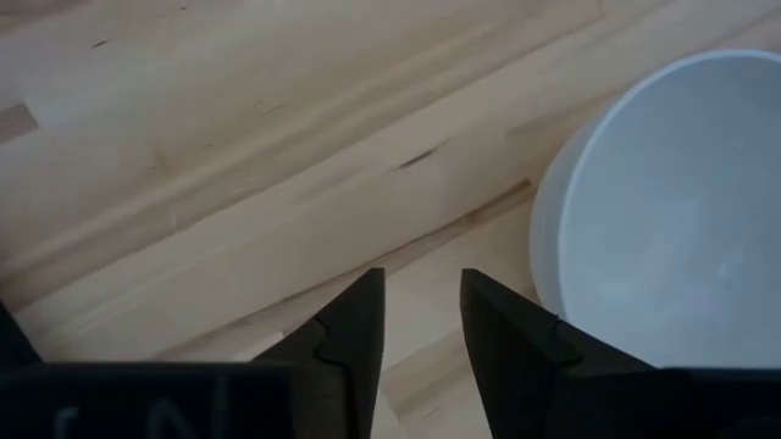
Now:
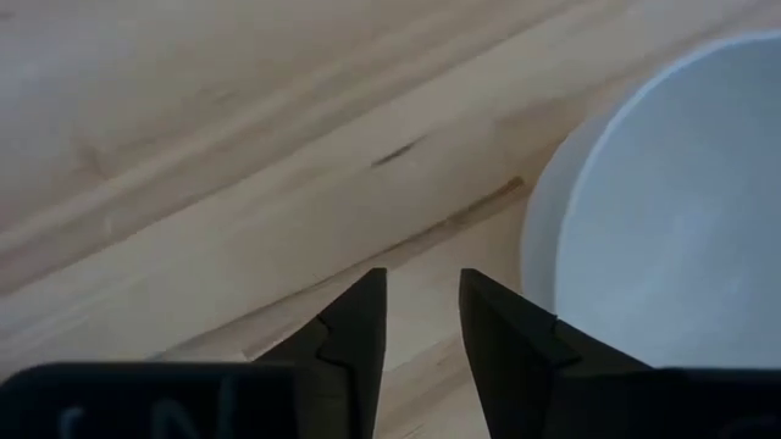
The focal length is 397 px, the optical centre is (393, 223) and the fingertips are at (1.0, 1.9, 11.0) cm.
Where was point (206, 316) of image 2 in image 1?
[250, 299]
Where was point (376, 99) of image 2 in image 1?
[401, 112]
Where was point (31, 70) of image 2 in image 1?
[121, 85]
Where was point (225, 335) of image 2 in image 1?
[266, 317]
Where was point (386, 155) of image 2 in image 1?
[408, 160]
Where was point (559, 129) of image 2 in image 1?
[561, 136]
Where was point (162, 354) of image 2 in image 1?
[209, 333]
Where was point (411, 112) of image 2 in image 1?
[431, 123]
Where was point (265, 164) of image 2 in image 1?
[303, 166]
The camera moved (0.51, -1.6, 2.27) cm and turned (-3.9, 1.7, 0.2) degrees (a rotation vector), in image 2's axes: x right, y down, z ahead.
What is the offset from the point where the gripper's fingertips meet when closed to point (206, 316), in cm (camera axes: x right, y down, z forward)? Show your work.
Same point in image 1: (250, 299)
Lens distortion: small
Without the rotation = (250, 299) rotated by (3.9, -1.7, -0.2) degrees = (238, 273)
Parallax in y = 273 - 316 = -43 px
Pixels from centre = 273 - 223 = 50 px
Depth = (focal length · move down - pixels from centre · move ahead) / parallax = (397 · (-1.6) - 50 · 2.27) / (-43) = (-635.2 - 113.5) / (-43) = -748.7 / (-43) = 17.4 cm
Right of the camera = (x - centre x) · depth / focal length = (206 - 393) · 17.4 / 397 = -8.2 cm
Down from the camera = (y - centre y) · depth / focal length = (316 - 223) · 17.4 / 397 = 4.1 cm
From the fingertips = (right, down, depth) - fingertips = (-8.2, 4.1, 17.4) - (1.0, 1.9, 11.0) = (-9.2, 2.2, 6.4) cm
Between the fingers? no
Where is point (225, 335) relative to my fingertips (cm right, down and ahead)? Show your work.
Same point in image 1: (266, 317)
Lens distortion: small
Without the rotation = (266, 317) rotated by (3.9, -1.7, -0.2) degrees = (255, 290)
Parallax in y = 290 - 335 = -45 px
Pixels from centre = 290 - 223 = 67 px
Depth = (focal length · move down - pixels from centre · move ahead) / parallax = (397 · (-1.6) - 67 · 2.27) / (-45) = (-635.2 - 152.09) / (-45) = -787.29 / (-45) = 17.5 cm
Right of the camera = (x - centre x) · depth / focal length = (225 - 393) · 17.5 / 397 = -7.4 cm
Down from the camera = (y - centre y) · depth / focal length = (335 - 223) · 17.5 / 397 = 4.9 cm
From the fingertips = (right, down, depth) - fingertips = (-7.4, 4.9, 17.5) - (1.0, 1.9, 11.0) = (-8.4, 3.0, 6.5) cm
Between the fingers? no
